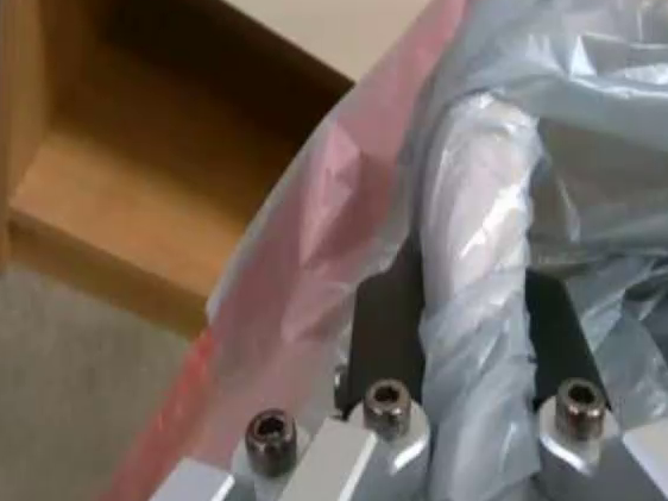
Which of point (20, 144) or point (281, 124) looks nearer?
point (20, 144)

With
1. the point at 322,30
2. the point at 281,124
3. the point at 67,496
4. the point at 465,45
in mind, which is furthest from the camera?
the point at 281,124

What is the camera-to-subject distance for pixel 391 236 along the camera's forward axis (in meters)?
0.125

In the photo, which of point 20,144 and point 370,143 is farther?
point 20,144

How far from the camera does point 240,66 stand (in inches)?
26.49

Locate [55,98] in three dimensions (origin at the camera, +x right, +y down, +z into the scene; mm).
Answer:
(-229, -95, 510)

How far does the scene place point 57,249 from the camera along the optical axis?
50.6 centimetres

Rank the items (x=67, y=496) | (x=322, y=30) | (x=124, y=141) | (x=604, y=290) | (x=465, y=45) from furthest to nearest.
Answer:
(x=124, y=141) > (x=67, y=496) > (x=322, y=30) > (x=604, y=290) > (x=465, y=45)

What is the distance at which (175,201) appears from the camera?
1.779 feet

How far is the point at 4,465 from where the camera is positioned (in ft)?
1.480

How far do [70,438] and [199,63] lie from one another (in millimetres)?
315

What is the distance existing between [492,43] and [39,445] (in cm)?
46.3

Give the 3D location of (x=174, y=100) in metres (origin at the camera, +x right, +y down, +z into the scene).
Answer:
(-0.158, -0.112, 0.603)

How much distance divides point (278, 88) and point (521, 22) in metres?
0.600

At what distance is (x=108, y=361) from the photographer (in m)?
0.519

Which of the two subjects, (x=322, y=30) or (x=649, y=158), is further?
(x=322, y=30)

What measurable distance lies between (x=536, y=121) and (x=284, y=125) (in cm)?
57.1

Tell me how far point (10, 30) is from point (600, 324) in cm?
38.9

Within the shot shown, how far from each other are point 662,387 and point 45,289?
1.673 feet

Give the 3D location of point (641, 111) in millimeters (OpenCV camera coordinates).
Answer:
(57, -19, 102)

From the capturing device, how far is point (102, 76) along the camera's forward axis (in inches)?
22.63

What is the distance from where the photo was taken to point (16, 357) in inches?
19.35

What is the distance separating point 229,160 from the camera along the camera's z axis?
0.596 metres
